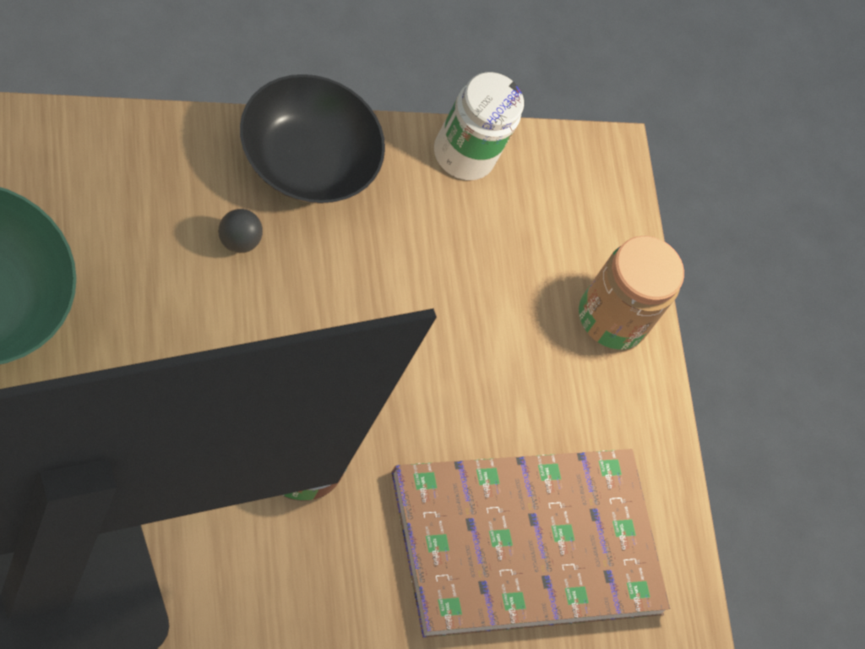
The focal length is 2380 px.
If you stretched a string from the jar located at (x=631, y=292) straight to pixel (x=482, y=505), how long would it be?
Approx. 0.25 meters.

Compute the depth of pixel (x=841, y=562) in camera coordinates.
Approx. 3.19 meters.

I need to know if the bowl located at (x=312, y=139) is closer than 1.6 meters to the camera. Reply YES or NO.
NO.

What is the distance between the camera and the jar located at (x=631, y=292)?
Approx. 2.27 meters.

Has the ball located at (x=240, y=231) got more than 5 meters of space between it and the camera? Reply YES or NO.
NO.

Could you tell me how far apart the bowl located at (x=312, y=139) and pixel (x=437, y=453) really are?
Approx. 0.35 meters.

Estimate, in the real 3D scene, the distance from pixel (x=25, y=304) to the ball located at (x=240, y=231).
Approx. 0.21 meters.

How far is pixel (x=437, y=577) from where the picture was taken?
Approx. 2.18 meters.

